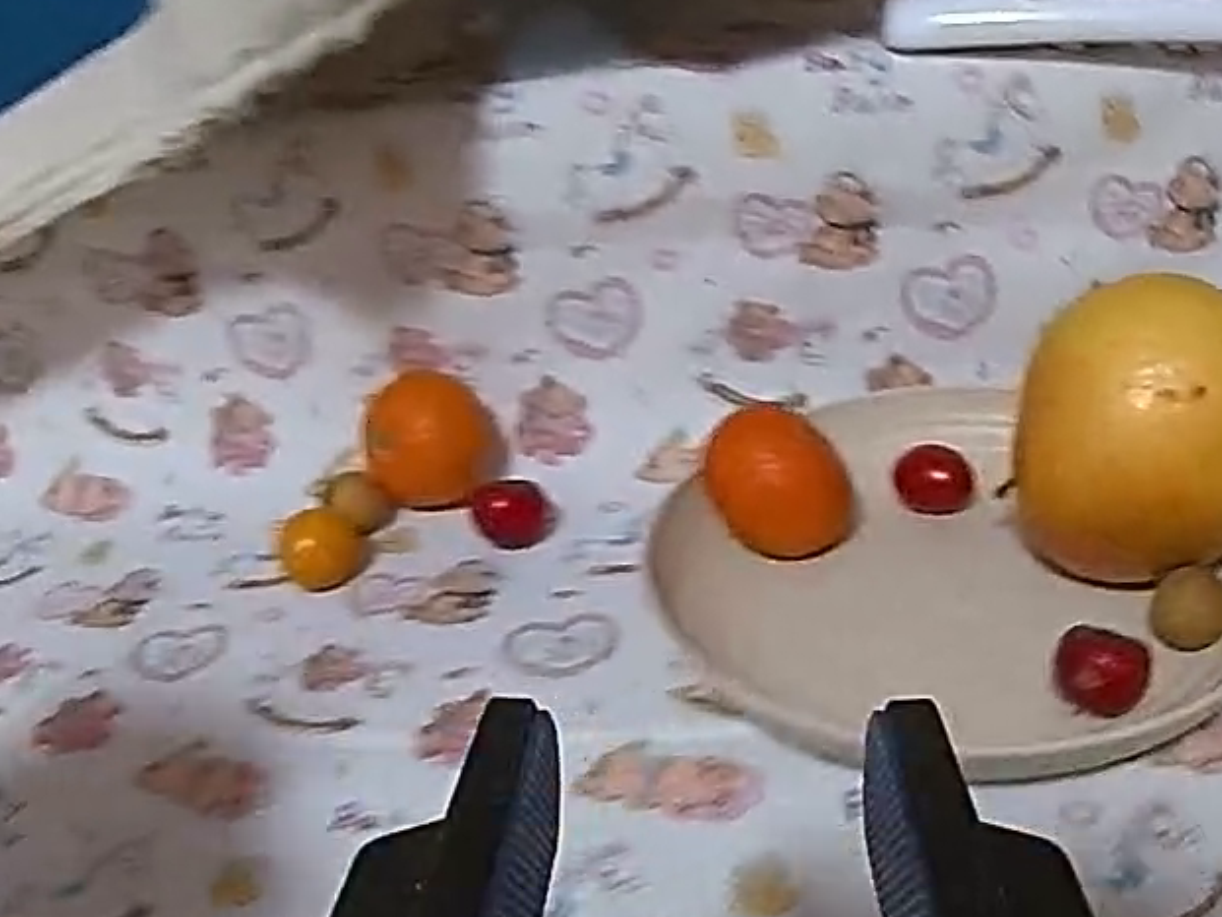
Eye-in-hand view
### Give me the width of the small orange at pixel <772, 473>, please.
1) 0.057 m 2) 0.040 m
2)

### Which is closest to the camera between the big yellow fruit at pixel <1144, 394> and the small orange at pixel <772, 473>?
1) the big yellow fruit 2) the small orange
1)

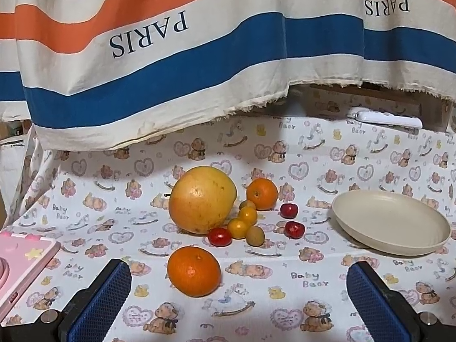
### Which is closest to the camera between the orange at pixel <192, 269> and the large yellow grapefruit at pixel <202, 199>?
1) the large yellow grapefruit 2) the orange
2)

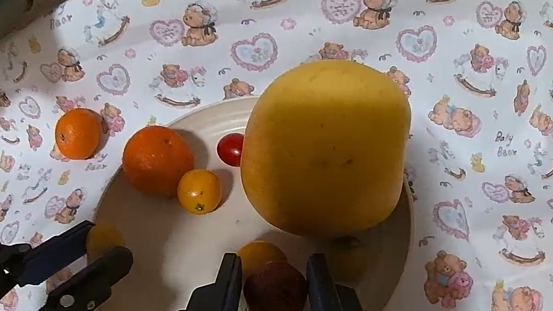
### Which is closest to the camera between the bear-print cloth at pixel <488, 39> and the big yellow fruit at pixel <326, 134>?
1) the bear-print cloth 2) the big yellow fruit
2)

